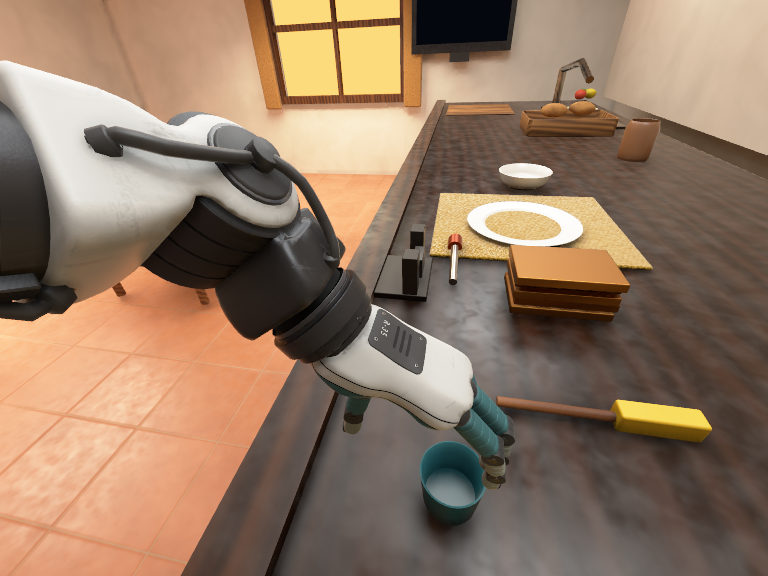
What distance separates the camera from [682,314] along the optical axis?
0.63 m

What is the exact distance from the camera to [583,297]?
605 mm

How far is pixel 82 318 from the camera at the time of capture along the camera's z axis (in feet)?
7.22

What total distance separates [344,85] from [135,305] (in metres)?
3.28

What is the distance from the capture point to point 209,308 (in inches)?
88.07

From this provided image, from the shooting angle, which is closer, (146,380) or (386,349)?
(386,349)

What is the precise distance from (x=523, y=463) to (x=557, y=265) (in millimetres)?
358

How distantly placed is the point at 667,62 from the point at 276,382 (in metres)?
2.91

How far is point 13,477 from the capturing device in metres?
1.36

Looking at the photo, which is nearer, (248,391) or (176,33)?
(248,391)

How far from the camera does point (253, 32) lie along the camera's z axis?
3.78m

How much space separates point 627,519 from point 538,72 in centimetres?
429.2

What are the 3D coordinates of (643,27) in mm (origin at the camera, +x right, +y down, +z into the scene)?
(1793, -1800, 2352)

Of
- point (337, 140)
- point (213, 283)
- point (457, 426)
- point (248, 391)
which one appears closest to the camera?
point (213, 283)

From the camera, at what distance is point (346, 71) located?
3.94 m

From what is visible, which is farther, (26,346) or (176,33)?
(176,33)

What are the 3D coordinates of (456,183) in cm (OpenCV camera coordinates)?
(27.5, -39.7, 129.4)

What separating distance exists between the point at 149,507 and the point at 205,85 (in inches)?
186.72

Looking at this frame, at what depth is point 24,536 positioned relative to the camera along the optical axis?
1.19 meters

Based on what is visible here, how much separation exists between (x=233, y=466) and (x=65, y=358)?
52.63 inches

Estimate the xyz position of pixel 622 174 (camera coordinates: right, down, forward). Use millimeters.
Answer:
(914, -435, 1306)

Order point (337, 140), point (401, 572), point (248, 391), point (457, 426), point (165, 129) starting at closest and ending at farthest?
1. point (165, 129)
2. point (457, 426)
3. point (401, 572)
4. point (248, 391)
5. point (337, 140)

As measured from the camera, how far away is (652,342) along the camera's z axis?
578 mm
